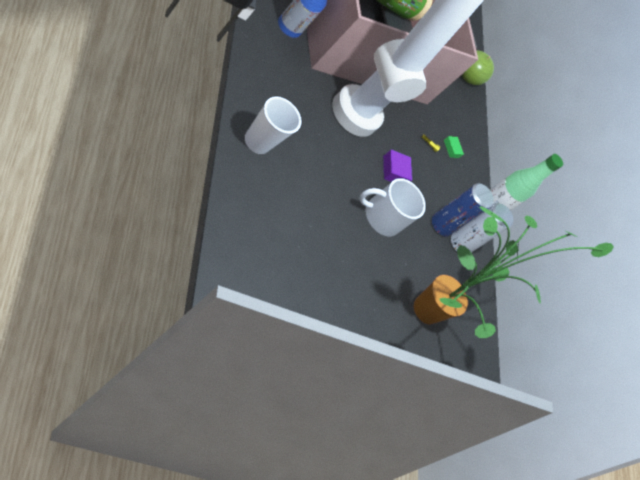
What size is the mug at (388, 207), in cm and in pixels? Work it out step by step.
Physical size ~ 11.3 cm
Edges: (368, 218), (420, 192)
Size in pixels = sqrt((420 - 368)**2 + (218 - 192)**2) = 58 px
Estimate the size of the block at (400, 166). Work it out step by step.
Physical size ~ 5.4 cm
Edges: (384, 166), (410, 166)
Size in pixels = 410 - 384 = 26 px
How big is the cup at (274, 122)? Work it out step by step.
Physical size ~ 11.0 cm
Edges: (249, 148), (292, 105)
Size in pixels = sqrt((292 - 249)**2 + (148 - 105)**2) = 61 px
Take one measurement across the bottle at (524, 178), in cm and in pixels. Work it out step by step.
Physical size ~ 5.5 cm
Edges: (519, 170), (534, 193)
Size in pixels = sqrt((534 - 519)**2 + (193 - 170)**2) = 27 px
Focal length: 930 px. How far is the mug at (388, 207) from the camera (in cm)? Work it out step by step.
Distance from the camera = focal length * physical size / size in pixels = 930 * 11.3 / 58 = 181.2 cm
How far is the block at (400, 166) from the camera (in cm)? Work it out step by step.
Distance from the camera = focal length * physical size / size in pixels = 930 * 5.4 / 26 = 193.2 cm
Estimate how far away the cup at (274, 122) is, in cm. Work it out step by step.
Distance from the camera = focal length * physical size / size in pixels = 930 * 11.0 / 61 = 167.7 cm
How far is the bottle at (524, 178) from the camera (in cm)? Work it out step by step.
Distance from the camera = focal length * physical size / size in pixels = 930 * 5.5 / 27 = 189.4 cm
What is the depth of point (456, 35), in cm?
198.9
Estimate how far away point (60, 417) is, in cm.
195.8
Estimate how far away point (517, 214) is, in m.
2.414
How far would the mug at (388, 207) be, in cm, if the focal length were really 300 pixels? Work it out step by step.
Distance from the camera = focal length * physical size / size in pixels = 300 * 11.3 / 58 = 58.4 cm
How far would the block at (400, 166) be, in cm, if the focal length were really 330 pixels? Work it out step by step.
Distance from the camera = focal length * physical size / size in pixels = 330 * 5.4 / 26 = 68.5 cm
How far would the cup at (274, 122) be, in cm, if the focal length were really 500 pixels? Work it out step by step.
Distance from the camera = focal length * physical size / size in pixels = 500 * 11.0 / 61 = 90.2 cm
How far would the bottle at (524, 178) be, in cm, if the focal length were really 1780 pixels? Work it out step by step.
Distance from the camera = focal length * physical size / size in pixels = 1780 * 5.5 / 27 = 362.6 cm
